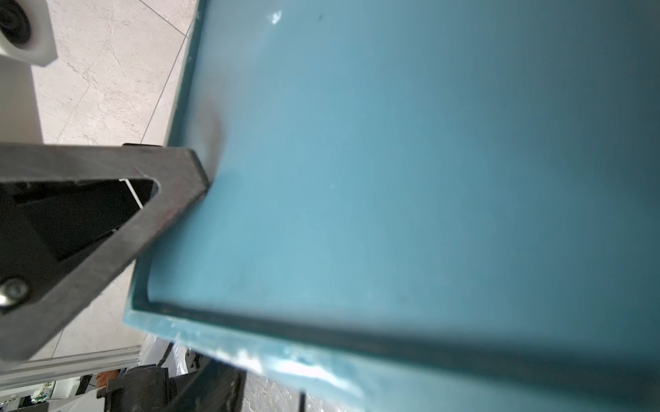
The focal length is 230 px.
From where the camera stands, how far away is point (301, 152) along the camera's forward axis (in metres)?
0.053

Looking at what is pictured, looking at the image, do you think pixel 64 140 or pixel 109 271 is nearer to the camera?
pixel 109 271

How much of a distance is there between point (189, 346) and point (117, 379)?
0.393 meters

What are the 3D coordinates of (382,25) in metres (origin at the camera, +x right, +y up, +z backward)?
(0.014, 0.036, -0.049)

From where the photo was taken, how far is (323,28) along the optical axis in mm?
60

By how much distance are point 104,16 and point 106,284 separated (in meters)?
0.507

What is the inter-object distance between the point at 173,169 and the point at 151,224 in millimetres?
19

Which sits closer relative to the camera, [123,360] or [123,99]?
[123,99]

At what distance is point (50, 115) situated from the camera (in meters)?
0.380

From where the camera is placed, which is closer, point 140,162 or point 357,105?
point 357,105

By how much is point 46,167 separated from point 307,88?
0.081 m

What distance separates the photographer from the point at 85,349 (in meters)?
0.560

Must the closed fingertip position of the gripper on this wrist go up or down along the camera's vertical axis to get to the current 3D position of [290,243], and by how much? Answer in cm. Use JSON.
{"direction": "up", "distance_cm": 4.4}

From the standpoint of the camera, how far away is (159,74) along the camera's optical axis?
1.447 feet

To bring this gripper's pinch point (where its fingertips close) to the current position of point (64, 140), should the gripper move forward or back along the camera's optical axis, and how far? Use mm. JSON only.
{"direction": "forward", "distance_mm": 308}

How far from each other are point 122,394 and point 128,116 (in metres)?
0.428

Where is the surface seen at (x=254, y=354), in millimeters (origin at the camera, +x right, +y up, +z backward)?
(-16, -34, -57)

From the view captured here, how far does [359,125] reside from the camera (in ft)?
0.148

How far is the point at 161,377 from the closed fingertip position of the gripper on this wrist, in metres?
0.393

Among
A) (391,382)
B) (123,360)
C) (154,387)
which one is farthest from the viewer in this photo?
(123,360)

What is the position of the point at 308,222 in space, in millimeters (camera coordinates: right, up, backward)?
(-2, -3, -46)

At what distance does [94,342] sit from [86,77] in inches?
22.39

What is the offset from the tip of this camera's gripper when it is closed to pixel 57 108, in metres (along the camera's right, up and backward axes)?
(-0.436, 0.204, -0.288)

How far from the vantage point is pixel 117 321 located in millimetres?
578

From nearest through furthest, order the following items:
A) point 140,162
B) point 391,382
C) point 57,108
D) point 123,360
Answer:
point 391,382, point 140,162, point 57,108, point 123,360

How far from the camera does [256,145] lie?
0.066 meters

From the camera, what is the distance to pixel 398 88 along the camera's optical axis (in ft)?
0.142
